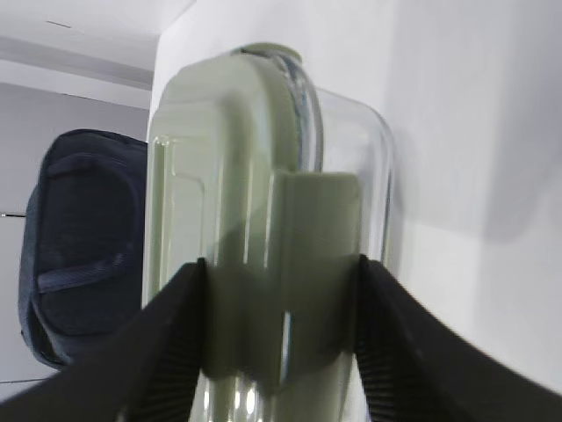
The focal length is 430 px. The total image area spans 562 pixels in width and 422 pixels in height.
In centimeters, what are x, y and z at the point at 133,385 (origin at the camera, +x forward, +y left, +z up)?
(6.4, 2.2, -2.8)

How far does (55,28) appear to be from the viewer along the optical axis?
926mm

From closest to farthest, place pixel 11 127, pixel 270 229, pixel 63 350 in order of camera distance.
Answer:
pixel 270 229 → pixel 63 350 → pixel 11 127

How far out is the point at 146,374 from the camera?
0.067 meters

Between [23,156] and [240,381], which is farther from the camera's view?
[23,156]

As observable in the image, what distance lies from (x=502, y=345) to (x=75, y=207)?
346 mm

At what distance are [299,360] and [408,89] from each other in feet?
0.688

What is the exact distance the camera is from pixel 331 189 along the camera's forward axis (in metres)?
0.112

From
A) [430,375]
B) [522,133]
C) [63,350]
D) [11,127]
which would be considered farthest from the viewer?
[11,127]

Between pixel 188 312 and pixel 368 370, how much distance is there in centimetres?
4.4

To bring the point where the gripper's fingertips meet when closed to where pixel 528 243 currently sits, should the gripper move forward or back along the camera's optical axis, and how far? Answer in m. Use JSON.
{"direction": "forward", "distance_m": 0.082}

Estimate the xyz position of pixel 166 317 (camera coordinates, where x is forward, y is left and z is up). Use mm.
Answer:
(85, 23, -24)

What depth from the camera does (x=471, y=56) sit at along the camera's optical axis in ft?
0.773

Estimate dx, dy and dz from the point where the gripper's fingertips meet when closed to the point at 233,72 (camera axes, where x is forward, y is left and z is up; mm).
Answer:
(6, 13, 61)

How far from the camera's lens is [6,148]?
112.9cm

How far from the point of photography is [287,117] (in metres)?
0.113

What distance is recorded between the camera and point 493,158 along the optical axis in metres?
0.221

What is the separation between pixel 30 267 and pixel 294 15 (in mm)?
332

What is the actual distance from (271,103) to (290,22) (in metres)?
0.333

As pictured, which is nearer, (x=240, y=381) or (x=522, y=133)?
(x=240, y=381)

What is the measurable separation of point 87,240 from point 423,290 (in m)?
0.281

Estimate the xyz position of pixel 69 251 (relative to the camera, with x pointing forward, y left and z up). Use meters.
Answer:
(0.373, 0.183, -0.049)

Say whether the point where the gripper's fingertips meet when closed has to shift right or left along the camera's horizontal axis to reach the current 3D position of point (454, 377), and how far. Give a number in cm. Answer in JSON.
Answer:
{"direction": "right", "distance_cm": 2.7}

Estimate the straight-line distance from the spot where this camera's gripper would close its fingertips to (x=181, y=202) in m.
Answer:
0.051

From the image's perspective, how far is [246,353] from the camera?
0.114 m

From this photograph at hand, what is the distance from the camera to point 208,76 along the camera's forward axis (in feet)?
0.457

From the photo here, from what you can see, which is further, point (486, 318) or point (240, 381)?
point (486, 318)
